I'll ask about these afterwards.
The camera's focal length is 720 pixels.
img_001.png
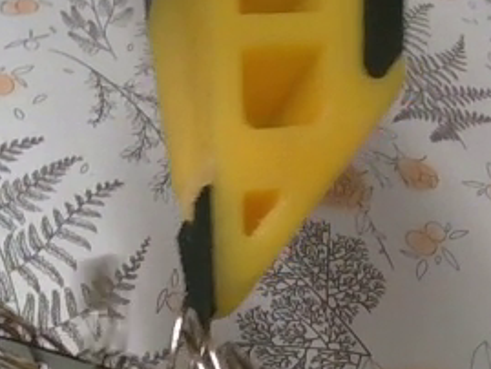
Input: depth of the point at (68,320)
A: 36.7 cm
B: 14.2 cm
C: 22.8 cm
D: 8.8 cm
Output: C
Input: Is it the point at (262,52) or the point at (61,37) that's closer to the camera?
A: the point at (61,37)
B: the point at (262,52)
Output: B
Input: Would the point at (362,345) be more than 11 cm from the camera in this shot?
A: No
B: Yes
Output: B
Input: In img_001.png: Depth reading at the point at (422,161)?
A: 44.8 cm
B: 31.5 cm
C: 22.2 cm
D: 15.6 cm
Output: B
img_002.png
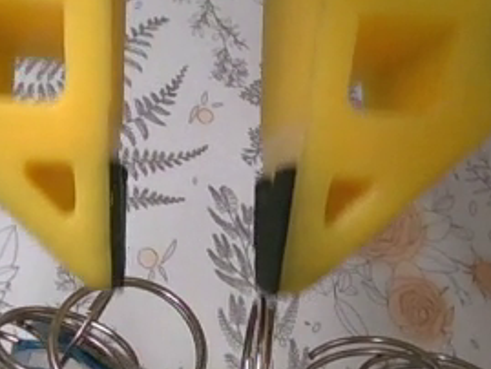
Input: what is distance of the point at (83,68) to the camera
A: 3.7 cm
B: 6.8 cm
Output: B
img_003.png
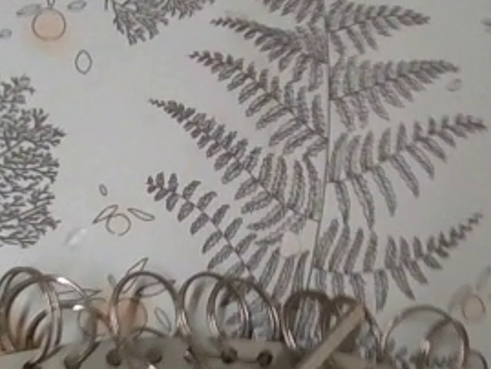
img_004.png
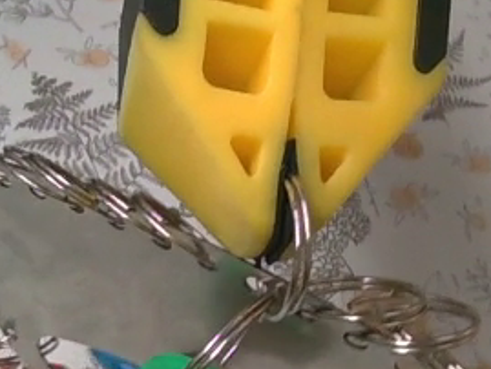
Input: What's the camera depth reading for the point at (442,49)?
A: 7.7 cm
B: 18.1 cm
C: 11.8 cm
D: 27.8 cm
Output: C
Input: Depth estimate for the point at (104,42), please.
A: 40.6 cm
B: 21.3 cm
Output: A
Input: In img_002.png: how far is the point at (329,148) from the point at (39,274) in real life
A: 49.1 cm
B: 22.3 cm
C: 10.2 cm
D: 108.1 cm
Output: B
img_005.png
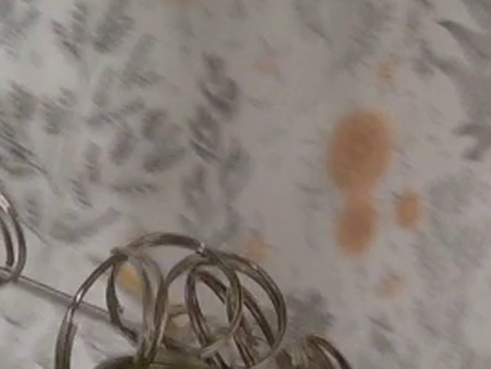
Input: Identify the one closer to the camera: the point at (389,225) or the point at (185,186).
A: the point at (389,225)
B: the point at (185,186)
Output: B
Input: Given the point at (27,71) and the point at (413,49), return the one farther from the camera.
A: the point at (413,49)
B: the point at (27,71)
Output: A
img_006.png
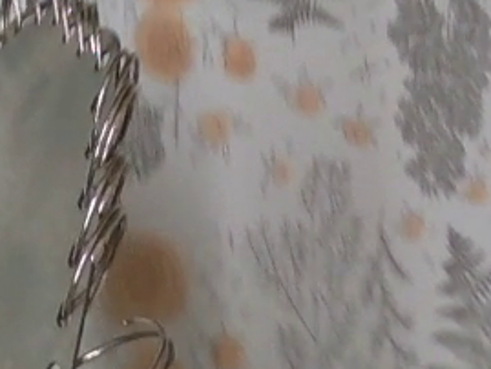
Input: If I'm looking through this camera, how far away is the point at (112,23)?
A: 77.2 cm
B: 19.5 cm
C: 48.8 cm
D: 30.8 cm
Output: D
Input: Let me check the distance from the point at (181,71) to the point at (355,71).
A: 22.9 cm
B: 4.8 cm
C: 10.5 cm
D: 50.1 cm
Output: C
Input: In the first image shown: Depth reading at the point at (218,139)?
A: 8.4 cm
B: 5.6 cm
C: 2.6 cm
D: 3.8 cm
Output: A
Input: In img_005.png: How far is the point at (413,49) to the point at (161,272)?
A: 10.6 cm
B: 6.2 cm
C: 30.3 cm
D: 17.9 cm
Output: D
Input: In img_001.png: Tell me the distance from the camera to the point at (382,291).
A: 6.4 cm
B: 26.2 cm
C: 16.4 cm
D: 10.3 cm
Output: B
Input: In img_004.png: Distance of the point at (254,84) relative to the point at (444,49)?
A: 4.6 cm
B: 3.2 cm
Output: B
